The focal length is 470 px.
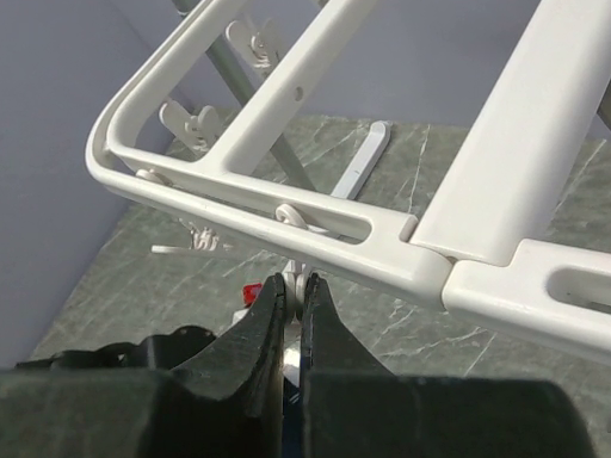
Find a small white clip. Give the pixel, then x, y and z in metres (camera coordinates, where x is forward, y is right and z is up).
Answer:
(290, 292), at (0.130, -0.004, -0.018)

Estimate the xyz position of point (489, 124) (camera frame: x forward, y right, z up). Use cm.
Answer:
(13.4, 5.3, 3.0)

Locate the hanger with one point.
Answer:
(522, 184)

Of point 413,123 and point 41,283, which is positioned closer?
point 413,123

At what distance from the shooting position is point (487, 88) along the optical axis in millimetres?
627

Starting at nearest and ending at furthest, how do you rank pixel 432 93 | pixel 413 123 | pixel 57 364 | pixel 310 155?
pixel 57 364 < pixel 432 93 < pixel 413 123 < pixel 310 155

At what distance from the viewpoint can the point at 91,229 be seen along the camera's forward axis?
903mm

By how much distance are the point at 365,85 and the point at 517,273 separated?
0.67 metres

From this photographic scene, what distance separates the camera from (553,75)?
13.4 cm

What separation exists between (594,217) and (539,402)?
621mm

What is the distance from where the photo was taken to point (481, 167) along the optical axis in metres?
0.13

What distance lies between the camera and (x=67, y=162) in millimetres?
843

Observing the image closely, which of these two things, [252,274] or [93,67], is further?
[93,67]

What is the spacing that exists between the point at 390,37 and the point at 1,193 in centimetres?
65.5

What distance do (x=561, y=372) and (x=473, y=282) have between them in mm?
465

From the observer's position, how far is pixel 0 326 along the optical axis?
79.7 cm

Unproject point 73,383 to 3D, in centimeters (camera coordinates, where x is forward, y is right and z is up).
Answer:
(3.4, -1.7, -1.1)

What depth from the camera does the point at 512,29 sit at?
536mm

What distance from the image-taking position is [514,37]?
54.3 cm
